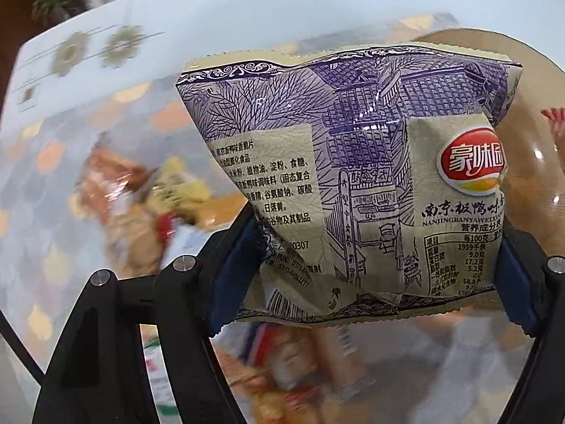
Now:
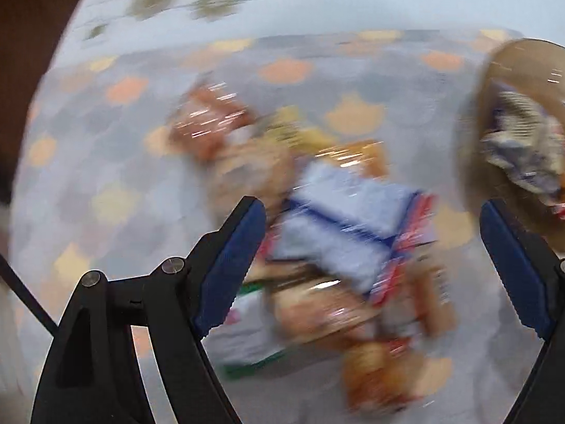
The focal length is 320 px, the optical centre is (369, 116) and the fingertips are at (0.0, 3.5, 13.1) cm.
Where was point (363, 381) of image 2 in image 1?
out of view
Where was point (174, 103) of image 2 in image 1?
[83, 167]
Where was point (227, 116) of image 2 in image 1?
[118, 178]
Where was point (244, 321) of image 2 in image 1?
[161, 370]
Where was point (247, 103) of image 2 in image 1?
[139, 159]
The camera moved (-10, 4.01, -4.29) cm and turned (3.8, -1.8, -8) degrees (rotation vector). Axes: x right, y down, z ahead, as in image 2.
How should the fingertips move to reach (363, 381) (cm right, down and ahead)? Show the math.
Match in image 1: out of view, so can't triangulate
Depth: about 18.2 cm
Right of the camera: about -0.5 cm
Down from the camera: about 20.2 cm
From the fingertips = (right, down, depth) - fingertips = (-0.5, 20.2, 18.2) - (0.0, 3.5, 13.1) = (-0.5, 16.7, 5.1) cm
Between the fingers? no
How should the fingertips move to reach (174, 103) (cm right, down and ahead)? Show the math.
Match in image 1: (83, 167)
Lens distortion: too large to triangulate
Depth: about 29.2 cm
Right of the camera: about -20.6 cm
Down from the camera: about -1.3 cm
From the fingertips = (right, down, depth) - fingertips = (-20.6, -1.3, 29.2) - (0.0, 3.5, 13.1) = (-20.6, -4.8, 16.1) cm
Between the fingers? no
